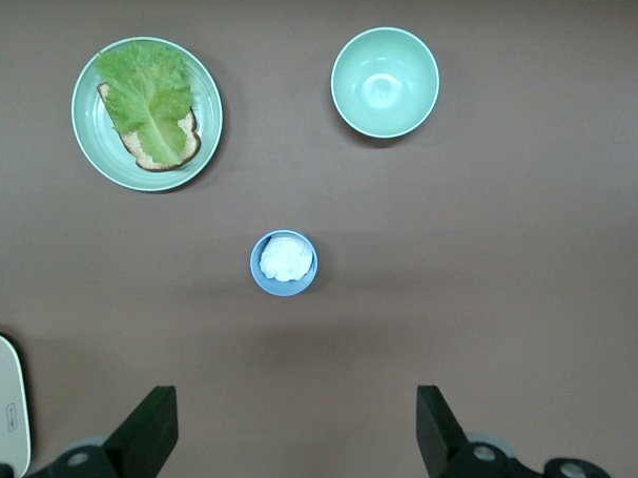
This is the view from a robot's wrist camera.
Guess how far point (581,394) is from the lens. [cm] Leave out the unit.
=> 60
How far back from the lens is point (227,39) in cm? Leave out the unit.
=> 55
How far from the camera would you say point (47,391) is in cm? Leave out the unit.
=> 60
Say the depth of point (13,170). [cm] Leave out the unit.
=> 57
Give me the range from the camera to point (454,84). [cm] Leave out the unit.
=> 55
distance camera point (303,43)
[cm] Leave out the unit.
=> 55
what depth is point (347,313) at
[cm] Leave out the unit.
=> 59
